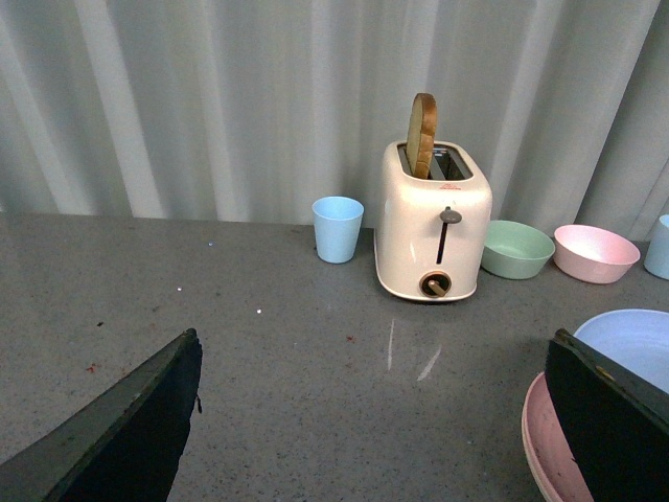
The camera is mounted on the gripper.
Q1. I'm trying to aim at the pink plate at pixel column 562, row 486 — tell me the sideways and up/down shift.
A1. I'd say 17.8 centimeters to the right and 26.2 centimeters down.

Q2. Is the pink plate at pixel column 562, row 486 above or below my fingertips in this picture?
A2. In the picture, the pink plate at pixel column 562, row 486 is below the fingertips.

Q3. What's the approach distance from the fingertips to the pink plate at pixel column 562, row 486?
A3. 12.1 centimeters more.

